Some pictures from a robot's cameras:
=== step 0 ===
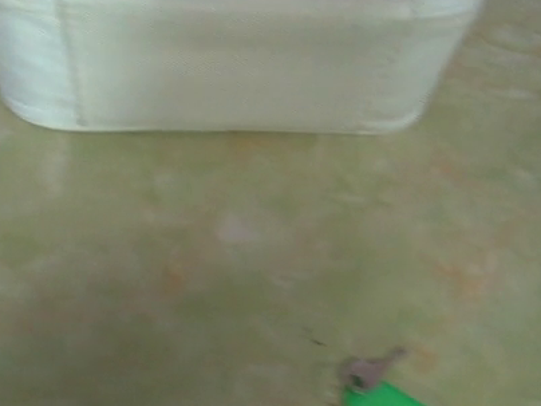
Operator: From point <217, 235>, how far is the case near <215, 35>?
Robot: 9.3 cm
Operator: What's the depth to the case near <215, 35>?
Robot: 24.3 cm
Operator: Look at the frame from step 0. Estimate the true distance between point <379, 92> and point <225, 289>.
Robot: 13.1 cm
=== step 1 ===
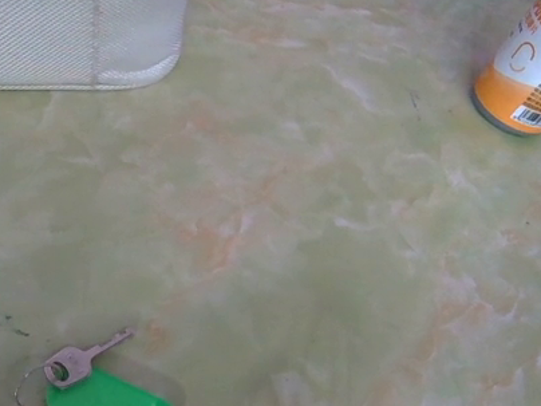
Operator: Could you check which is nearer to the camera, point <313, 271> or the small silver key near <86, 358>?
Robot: the small silver key near <86, 358>
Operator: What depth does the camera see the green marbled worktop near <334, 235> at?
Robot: 25.2 cm
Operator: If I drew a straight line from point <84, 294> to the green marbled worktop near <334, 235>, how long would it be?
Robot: 11.7 cm
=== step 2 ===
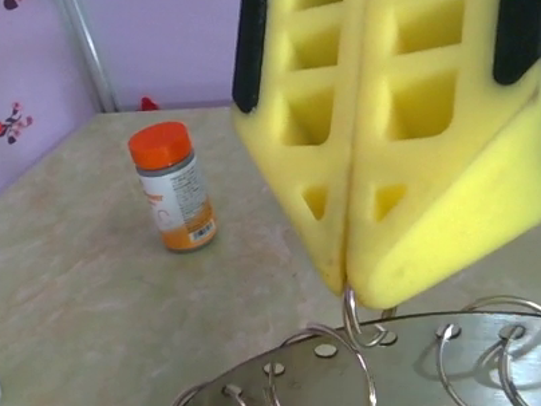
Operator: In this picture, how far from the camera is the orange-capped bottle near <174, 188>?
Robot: 44.2 cm
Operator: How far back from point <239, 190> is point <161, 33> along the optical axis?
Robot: 23.3 cm
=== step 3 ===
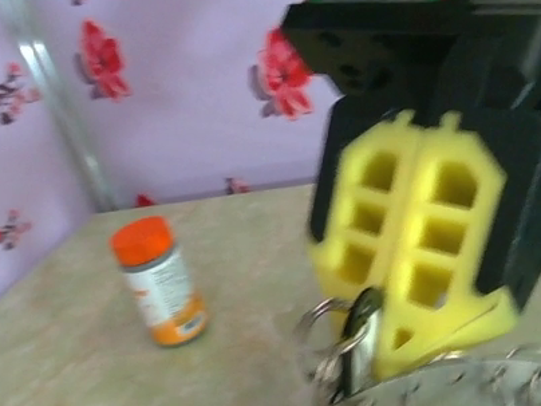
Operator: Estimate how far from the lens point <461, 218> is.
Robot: 12.0 cm
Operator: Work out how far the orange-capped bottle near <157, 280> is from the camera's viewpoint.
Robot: 42.8 cm
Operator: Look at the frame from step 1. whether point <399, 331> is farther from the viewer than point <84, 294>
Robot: yes
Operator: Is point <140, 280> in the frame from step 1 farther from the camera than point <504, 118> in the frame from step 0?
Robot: no
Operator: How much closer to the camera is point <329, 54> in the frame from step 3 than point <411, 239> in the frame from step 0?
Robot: 12.7 cm
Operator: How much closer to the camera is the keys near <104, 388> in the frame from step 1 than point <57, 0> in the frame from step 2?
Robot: 60.5 cm
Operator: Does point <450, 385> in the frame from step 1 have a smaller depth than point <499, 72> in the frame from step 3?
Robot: no
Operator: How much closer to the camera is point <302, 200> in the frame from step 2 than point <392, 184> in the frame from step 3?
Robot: 4.2 cm
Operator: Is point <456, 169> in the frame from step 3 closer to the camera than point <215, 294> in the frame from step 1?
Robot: yes
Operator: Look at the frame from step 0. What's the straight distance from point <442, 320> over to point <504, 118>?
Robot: 15.5 cm
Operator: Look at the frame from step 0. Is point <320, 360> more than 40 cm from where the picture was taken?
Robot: no
